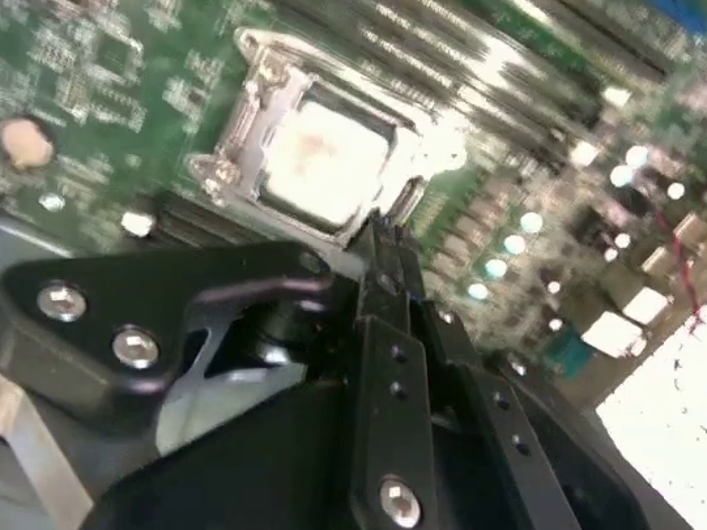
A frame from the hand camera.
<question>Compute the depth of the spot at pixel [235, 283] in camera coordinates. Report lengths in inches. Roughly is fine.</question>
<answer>4 inches.</answer>
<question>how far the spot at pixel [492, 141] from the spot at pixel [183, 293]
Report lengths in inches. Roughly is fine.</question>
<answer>7 inches.</answer>
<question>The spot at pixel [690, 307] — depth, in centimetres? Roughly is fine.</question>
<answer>22 centimetres.</answer>
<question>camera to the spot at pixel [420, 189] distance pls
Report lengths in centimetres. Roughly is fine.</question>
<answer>23 centimetres.</answer>
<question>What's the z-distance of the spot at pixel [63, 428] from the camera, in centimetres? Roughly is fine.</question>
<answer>6 centimetres.</answer>
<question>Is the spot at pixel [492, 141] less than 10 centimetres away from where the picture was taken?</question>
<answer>No.</answer>
